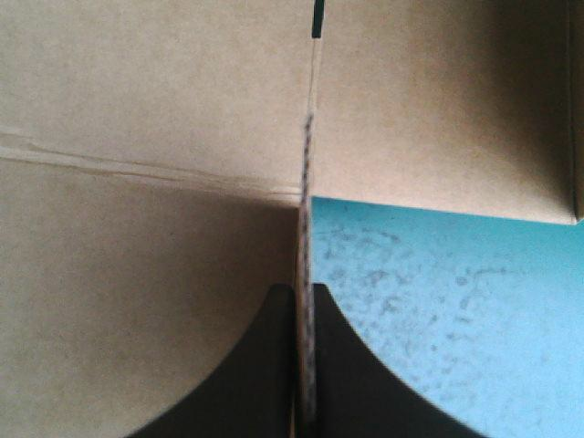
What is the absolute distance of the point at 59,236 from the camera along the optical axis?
0.168 metres

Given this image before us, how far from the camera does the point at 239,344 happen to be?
0.088 m

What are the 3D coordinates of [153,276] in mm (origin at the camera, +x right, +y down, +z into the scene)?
(-54, 31, 177)

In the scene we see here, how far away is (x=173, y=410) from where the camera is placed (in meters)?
0.067

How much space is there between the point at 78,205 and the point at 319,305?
0.112m

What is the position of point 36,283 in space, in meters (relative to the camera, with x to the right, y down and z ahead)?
(-0.092, 0.031, 0.163)

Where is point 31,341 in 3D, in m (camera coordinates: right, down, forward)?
(-0.092, 0.051, 0.161)

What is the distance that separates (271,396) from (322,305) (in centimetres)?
3.6

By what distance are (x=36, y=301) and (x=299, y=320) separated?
0.111 metres

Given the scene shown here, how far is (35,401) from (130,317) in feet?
0.135

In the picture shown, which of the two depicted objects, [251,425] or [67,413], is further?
[67,413]

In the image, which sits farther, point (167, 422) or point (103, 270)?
point (103, 270)

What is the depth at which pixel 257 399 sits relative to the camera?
69 millimetres

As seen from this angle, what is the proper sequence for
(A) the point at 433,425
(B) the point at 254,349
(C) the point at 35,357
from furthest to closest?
1. (C) the point at 35,357
2. (B) the point at 254,349
3. (A) the point at 433,425

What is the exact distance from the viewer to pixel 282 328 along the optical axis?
0.307ft

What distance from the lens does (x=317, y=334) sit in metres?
0.091

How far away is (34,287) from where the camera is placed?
0.534 ft

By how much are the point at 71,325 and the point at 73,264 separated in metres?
0.022

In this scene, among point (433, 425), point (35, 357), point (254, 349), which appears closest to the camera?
point (433, 425)

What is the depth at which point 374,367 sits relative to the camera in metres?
0.080

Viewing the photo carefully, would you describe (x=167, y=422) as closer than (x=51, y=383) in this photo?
Yes

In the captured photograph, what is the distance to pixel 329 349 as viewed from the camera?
0.086 m

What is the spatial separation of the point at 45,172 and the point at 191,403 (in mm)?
131
